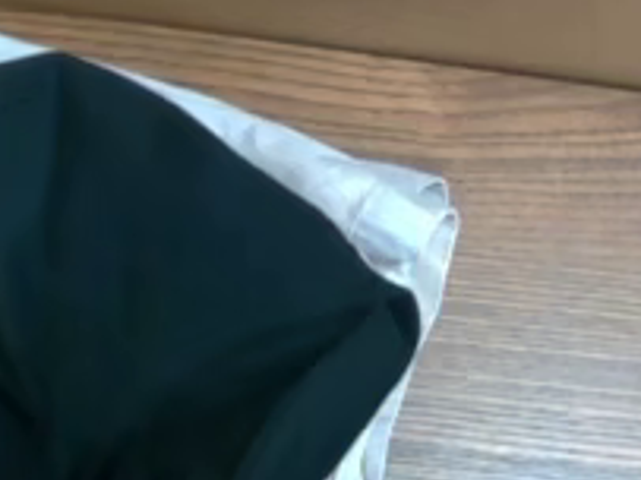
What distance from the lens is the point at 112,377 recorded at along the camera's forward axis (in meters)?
0.32

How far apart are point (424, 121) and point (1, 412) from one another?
220 mm

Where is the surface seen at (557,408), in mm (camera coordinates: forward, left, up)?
(413, -96, -68)

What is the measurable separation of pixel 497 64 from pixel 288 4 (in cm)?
9.8

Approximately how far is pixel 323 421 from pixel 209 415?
3.4cm

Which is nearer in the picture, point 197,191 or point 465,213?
point 197,191

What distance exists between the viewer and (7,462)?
30.4cm

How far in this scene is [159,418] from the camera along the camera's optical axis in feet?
1.03

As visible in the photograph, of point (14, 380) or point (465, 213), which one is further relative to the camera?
point (465, 213)

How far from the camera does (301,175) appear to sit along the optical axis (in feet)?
1.27

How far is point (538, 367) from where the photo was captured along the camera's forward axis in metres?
0.42

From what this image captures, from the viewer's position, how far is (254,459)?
0.30 m

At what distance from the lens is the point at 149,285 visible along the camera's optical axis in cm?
31.0

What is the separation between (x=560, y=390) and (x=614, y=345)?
3.0 cm

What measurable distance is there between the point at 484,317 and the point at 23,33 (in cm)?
23.4

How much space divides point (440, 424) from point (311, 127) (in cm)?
13.6

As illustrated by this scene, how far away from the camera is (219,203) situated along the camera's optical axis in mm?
307

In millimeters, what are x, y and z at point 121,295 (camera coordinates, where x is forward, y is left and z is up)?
(312, 59, -16)

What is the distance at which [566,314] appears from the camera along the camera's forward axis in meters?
0.42

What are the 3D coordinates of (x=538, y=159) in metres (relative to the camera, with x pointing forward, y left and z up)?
(0.445, -0.096, 0.035)
